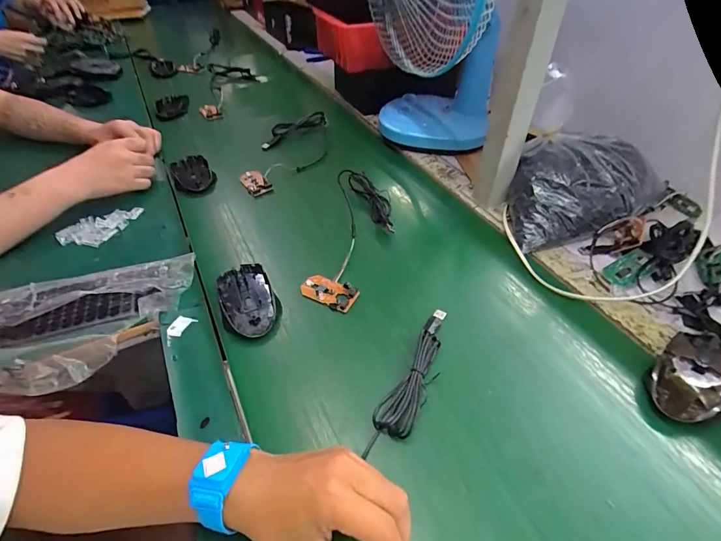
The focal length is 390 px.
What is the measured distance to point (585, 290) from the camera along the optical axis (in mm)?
477

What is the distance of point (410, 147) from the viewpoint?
28.85 inches

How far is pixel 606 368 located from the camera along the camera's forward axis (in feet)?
1.32

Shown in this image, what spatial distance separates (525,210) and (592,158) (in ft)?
0.39

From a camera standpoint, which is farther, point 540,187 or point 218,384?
point 540,187

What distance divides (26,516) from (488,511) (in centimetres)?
36.6

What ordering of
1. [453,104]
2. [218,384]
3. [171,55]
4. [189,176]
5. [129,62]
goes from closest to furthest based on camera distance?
[218,384]
[189,176]
[453,104]
[129,62]
[171,55]

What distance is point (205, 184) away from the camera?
0.64m

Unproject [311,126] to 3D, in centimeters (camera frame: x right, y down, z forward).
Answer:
(-10.2, -30.3, 81.7)

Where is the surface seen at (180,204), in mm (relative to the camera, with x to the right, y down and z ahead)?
(-289, -105, 624)

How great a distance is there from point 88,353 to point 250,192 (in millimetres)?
332

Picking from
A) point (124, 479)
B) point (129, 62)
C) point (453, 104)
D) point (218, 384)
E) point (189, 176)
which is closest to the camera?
point (124, 479)

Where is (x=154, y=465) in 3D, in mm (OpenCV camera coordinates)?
(-168, 160, 317)

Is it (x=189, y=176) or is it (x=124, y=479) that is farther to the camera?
(x=189, y=176)

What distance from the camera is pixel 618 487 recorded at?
0.32 m

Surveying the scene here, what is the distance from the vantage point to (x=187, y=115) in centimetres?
84.6

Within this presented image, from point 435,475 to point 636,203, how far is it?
1.516 ft

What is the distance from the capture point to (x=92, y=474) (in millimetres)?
313

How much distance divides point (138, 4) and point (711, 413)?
178.8 cm

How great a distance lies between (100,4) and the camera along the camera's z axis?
51.07 inches

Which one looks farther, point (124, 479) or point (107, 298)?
point (107, 298)

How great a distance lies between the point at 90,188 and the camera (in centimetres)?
60.8

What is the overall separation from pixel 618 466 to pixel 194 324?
17.07 inches
